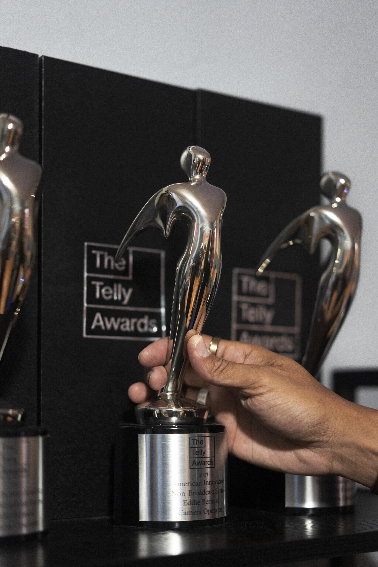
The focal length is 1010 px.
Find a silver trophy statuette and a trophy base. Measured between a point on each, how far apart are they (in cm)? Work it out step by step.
Silver trophy statuette: pixel (326, 316), depth ≈ 91.9 cm
Trophy base: pixel (170, 475), depth ≈ 74.5 cm
Offset across the image ≈ 17.8 cm
Depth offset = 91.9 - 74.5 = 17.4 cm
Total distance = √(offset across the image² + depth offset²) = √(17.8² + 17.4²) = 24.9 cm
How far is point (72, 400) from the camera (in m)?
0.875
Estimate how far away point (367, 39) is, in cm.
118.5
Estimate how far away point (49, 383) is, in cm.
86.3
